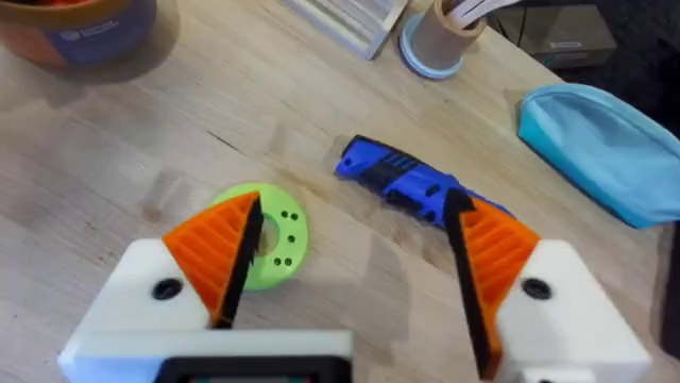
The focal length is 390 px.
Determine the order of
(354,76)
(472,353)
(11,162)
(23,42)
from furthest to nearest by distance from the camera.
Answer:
1. (354,76)
2. (472,353)
3. (11,162)
4. (23,42)

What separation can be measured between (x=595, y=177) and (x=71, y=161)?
517mm

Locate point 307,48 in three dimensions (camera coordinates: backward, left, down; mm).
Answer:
(-400, 38, -141)

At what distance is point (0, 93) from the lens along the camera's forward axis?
0.302 metres

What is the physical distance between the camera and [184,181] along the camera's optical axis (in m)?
0.328

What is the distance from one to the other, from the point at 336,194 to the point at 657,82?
2192mm

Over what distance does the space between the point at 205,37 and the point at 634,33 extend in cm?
229.4

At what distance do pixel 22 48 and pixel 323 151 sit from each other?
0.787 feet

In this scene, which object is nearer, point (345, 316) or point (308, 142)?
point (345, 316)

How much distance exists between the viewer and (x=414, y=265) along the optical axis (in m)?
0.377

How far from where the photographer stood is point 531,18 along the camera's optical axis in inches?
61.47

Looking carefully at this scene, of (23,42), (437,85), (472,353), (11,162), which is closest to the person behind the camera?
(23,42)

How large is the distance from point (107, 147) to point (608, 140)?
490 millimetres

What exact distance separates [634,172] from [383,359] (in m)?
0.340

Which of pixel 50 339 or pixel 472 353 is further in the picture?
pixel 472 353

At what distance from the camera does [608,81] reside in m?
1.764

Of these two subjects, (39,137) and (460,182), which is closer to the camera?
(39,137)

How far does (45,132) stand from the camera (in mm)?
305

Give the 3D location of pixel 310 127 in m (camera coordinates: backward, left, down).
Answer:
(-0.379, 0.033, -0.057)

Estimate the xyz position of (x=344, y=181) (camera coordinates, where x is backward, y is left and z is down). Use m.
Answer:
(-0.376, 0.000, -0.004)

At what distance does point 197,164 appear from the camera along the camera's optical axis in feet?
1.101

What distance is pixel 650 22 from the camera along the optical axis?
198.8cm

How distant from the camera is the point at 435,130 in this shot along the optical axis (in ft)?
1.395
